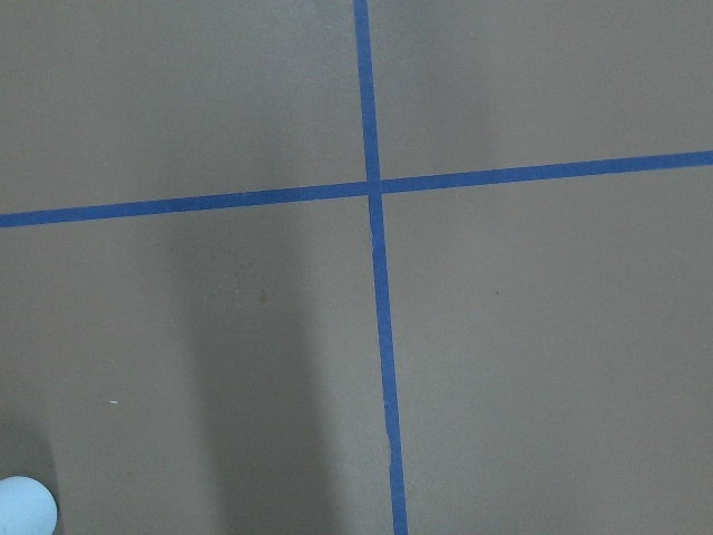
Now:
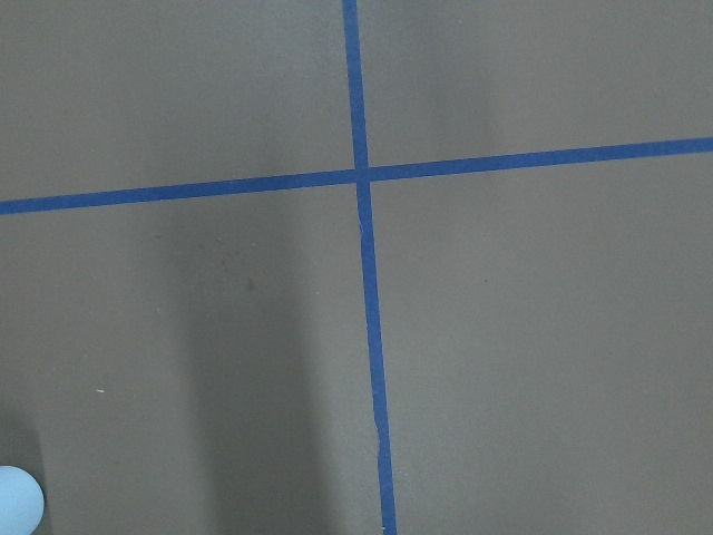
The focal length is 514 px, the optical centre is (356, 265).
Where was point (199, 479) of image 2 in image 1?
[212, 490]
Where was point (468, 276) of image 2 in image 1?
[478, 288]
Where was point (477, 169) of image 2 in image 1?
[487, 182]
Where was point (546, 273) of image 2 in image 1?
[555, 285]
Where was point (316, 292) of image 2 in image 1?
[328, 304]
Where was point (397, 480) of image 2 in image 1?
[408, 490]
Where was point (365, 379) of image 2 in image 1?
[377, 390]
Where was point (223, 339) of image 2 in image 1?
[235, 350]
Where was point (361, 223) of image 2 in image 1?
[372, 235]
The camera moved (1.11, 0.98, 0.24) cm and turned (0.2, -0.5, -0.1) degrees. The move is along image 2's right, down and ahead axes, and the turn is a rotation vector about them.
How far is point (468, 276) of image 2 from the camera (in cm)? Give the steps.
Match in image 1: (478, 288)
Lens distortion: small
Corrected for the turn = (478, 288) rotated by (-0.2, 0.5, 0.1) degrees = (483, 290)
Disparity in x = 483 - 468 = 15 px
Pixels from centre = 483 - 356 = 127 px
Depth = (focal length × move right - pixels from centre × move ahead) / disparity = (514 × 1.11 - 127 × 0.24) / 15 = (570.54 - 30.48) / 15 = 540.06 / 15 = 36.0 cm
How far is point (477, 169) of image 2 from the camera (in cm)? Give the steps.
Match in image 1: (487, 182)
Lens distortion: small
Corrected for the turn = (487, 182) rotated by (-0.2, 0.5, 0.1) degrees = (492, 184)
Disparity in x = 492 - 477 = 15 px
Pixels from centre = 492 - 356 = 136 px
Depth = (focal length × move right - pixels from centre × move ahead) / disparity = (514 × 1.11 - 136 × 0.24) / 15 = (570.54 - 32.64) / 15 = 537.9 / 15 = 35.9 cm
